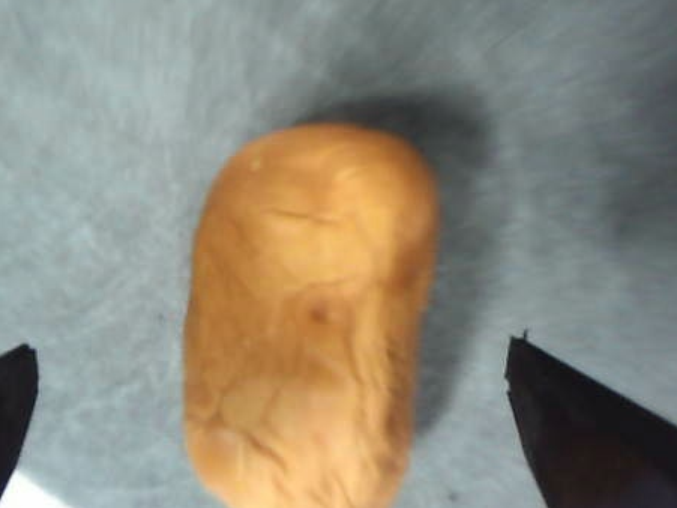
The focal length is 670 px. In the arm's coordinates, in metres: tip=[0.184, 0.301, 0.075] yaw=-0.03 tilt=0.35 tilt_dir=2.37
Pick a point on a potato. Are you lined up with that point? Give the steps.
Potato: at (314, 248)
Spot straight below the gripper: (278, 363)
Error right in the image ≈ 0.006 m
Error up in the image ≈ 0.021 m
Image right, in the arm's axes = (cos(yaw), sin(yaw)) = (cos(-0.03), sin(-0.03)) = (1.000, -0.030)
Image up, in the arm's axes = (-sin(yaw), cos(yaw)) = (0.030, 1.000)
Move = error right × image right + error up × image up = 0.006 × (1.000, -0.030) + 0.021 × (0.030, 1.000) = (0.007, 0.021) m
New position = tip + move = (0.184, 0.301) + (0.007, 0.021) = (0.191, 0.322) m
Length of the move = √(0.007² + 0.021²) = 0.022 m
Lined up (within 0.02 m)? 0.022 ≥ 0.02, so no
